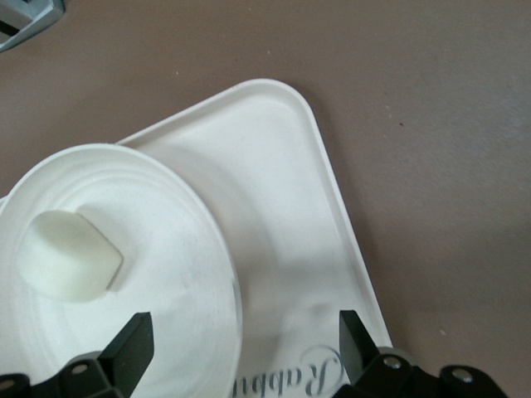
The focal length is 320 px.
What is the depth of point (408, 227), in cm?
16.8
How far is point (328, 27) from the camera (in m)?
0.18
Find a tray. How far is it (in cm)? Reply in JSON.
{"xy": [282, 207], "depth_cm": 18.5}
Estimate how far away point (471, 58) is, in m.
0.16
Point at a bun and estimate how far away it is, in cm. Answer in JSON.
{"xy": [70, 255], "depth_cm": 19.3}
